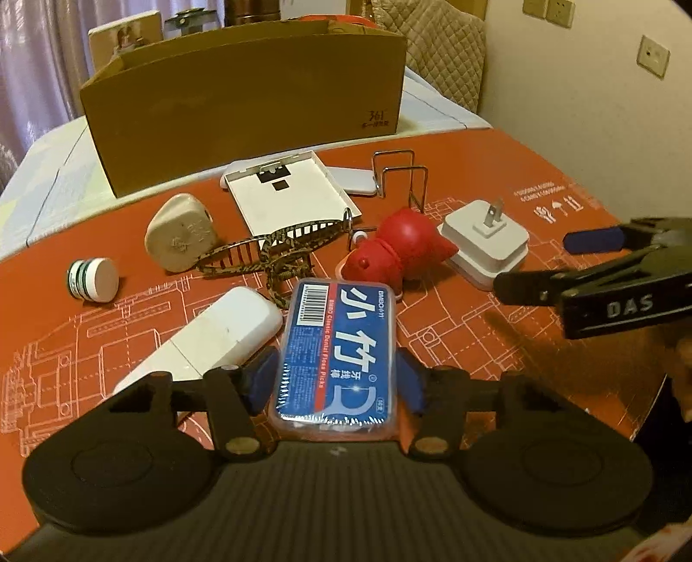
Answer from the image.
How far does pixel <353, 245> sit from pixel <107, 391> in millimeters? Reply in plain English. The Euclidean distance from pixel <107, 391> to pixel <353, 245> measures 196 millimeters.
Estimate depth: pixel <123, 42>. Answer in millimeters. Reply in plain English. Relative to the camera, pixel <123, 42> sits at a depth of 336 millimeters.
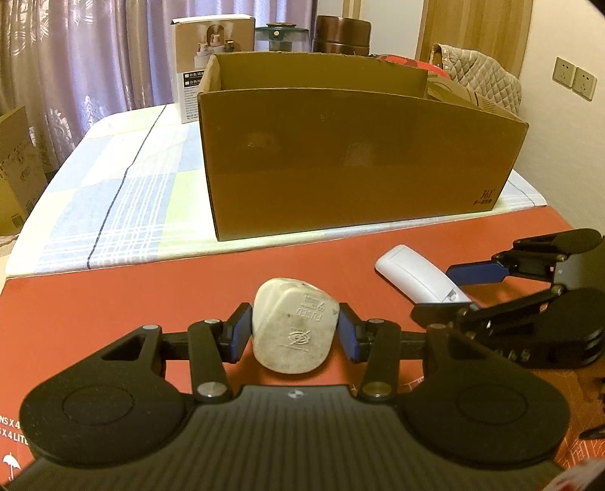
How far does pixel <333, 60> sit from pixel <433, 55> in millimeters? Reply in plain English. The Euclidean distance from pixel <433, 55> to pixel <333, 60> measures 429 millimeters.
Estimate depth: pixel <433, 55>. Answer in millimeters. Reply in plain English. Relative to the camera, pixel <433, 55> sits at a depth of 538 millimeters.
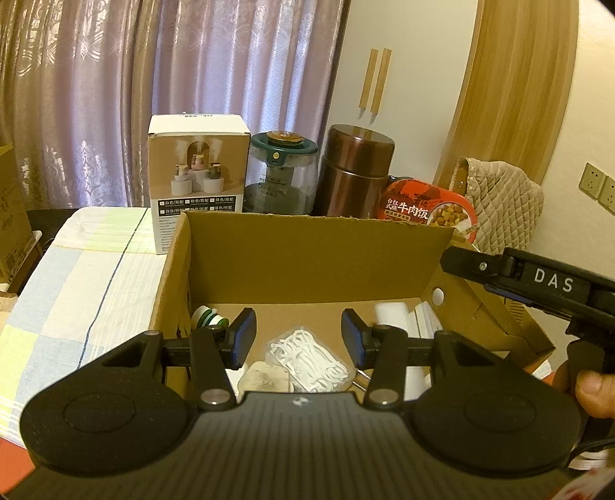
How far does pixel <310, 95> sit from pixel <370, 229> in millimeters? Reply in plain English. The Euclidean distance from pixel <370, 229> to pixel <310, 95> measures 1080 millimeters.
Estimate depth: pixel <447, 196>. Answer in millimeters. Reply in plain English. Relative to the camera, pixel <447, 196> sits at a depth of 471 millimeters.
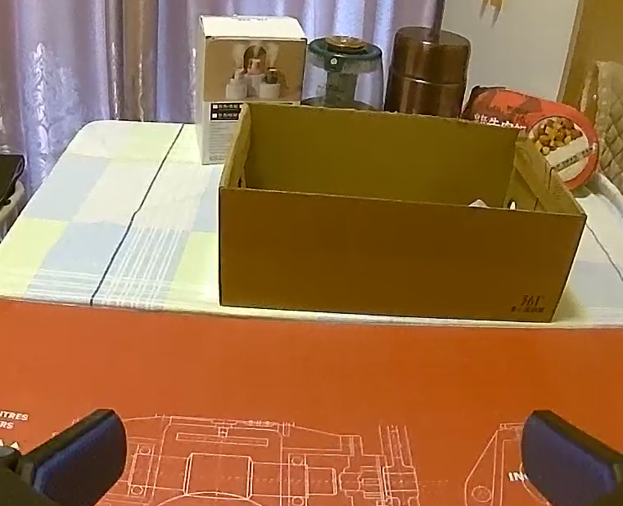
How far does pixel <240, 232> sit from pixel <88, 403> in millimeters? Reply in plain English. The Euclidean distance from pixel <88, 403> to pixel <240, 232> measures 195 millimeters.
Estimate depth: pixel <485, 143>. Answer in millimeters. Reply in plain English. Relative to the camera, pixel <485, 143> sits at a depth of 703 millimeters.
